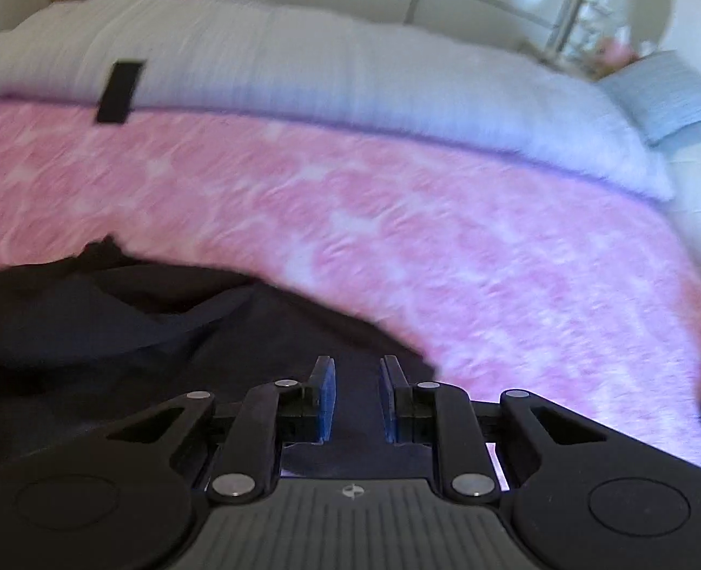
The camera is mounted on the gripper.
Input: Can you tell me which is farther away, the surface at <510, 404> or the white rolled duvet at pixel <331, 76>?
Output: the white rolled duvet at pixel <331, 76>
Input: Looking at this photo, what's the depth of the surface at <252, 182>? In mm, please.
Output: The camera is 597 millimetres from the surface at <252, 182>.
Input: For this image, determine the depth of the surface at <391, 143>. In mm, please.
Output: The camera is 761 millimetres from the surface at <391, 143>.
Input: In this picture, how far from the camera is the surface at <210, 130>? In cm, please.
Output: It's roughly 67.9 centimetres from the lens.
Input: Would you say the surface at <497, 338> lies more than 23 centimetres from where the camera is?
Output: yes
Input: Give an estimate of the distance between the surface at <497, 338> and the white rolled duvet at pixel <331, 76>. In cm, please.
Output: Roughly 56.0 centimetres in a straight line.
